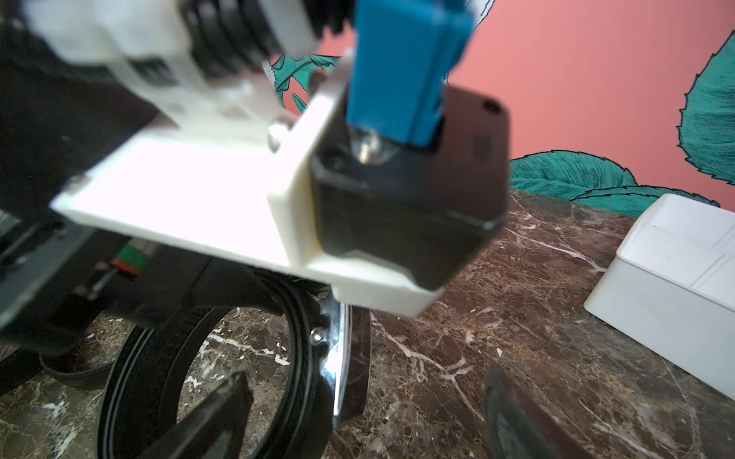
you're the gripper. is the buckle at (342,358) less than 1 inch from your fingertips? Yep.
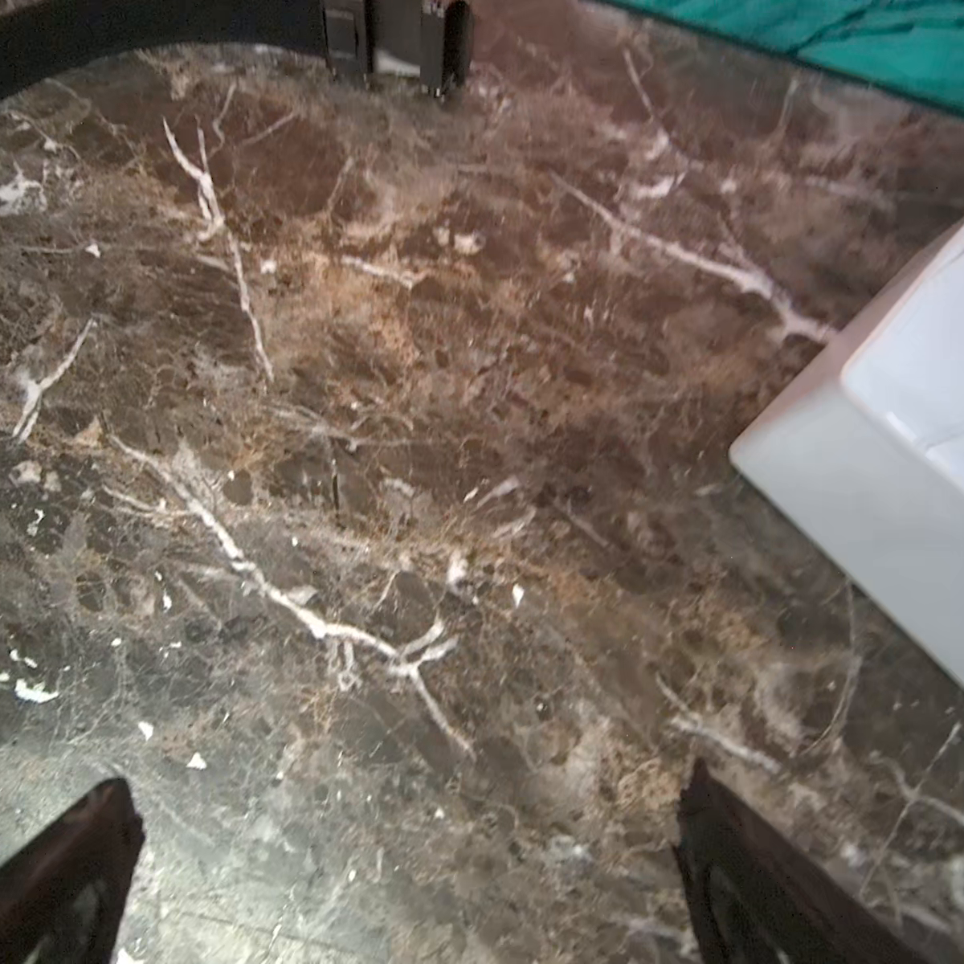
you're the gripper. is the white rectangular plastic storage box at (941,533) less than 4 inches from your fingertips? Nope.
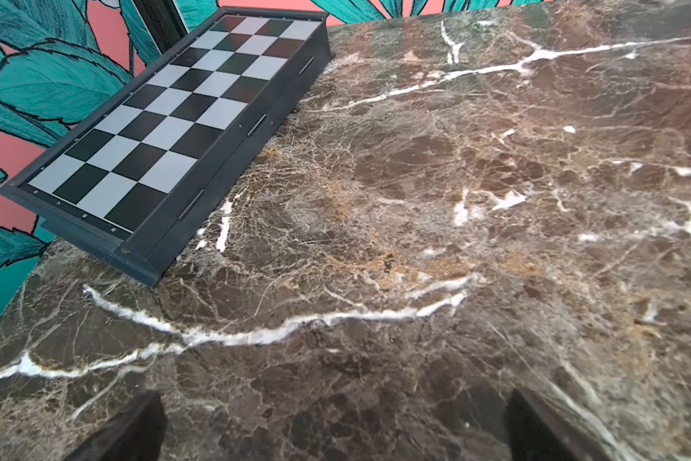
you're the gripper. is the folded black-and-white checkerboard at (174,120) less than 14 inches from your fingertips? Yep.
